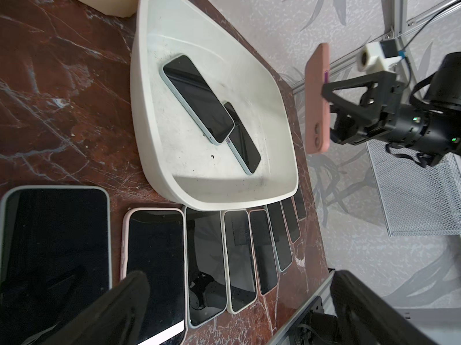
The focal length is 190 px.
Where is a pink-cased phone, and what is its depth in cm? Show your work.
Pixel: (317, 107)
Edges: (316, 48), (318, 152)
Span in pixels = sqrt((318 - 316)**2 + (152 - 48)**2) = 104 px
True span ~ 14.5 cm
Distance = focal length * true span / span in pixels = 190 * 14.5 / 104 = 26.5 cm
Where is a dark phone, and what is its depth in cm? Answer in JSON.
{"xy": [156, 228], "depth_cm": 23.6}
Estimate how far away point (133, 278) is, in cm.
8.7
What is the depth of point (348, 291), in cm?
8.1
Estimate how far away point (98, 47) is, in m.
0.240
